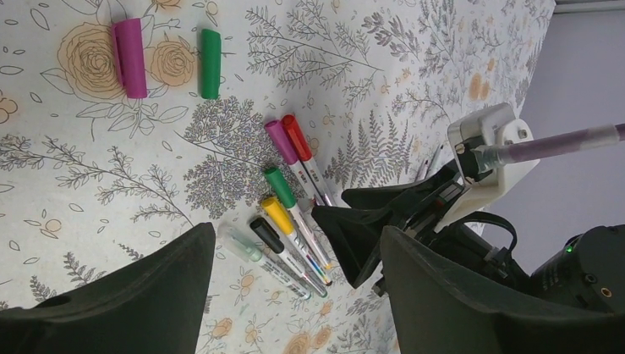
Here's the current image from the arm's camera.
**Question:** Camera-to-spot at <97, 135> range?
**Answer:** About 20.0 centimeters.

**Question:** 9 centimeters: is the spot at <24, 204> farther than that from the camera? Write 1 for yes and 0 for no.
**Answer:** 1

**Question:** Which has the larger distance to the camera, the spot at <244, 80> or the spot at <25, 177>?
**Answer:** The spot at <244, 80>.

**Question:** Relative to the camera, is the spot at <124, 243> farther off than the spot at <315, 107>? Write 1 for yes and 0 for no.
**Answer:** 0

**Question:** Distance from the spot at <124, 243> to the spot at <25, 177>?
**Answer:** About 6.7 centimeters.

**Question:** Tell me how far into the scene the spot at <68, 265> sits, measured from the camera.
**Answer:** About 20.5 centimeters.

